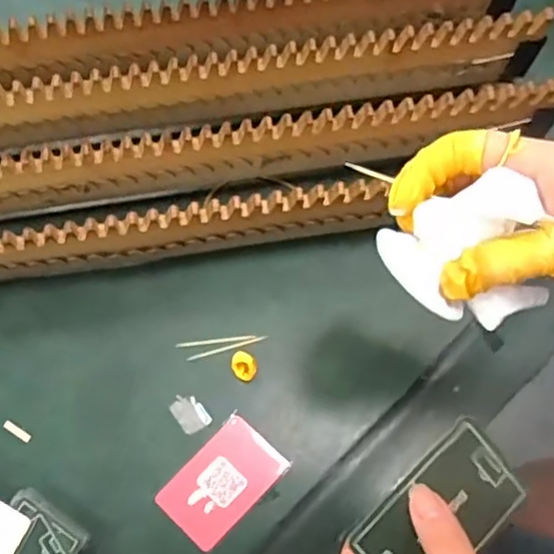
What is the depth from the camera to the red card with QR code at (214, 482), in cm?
46.5
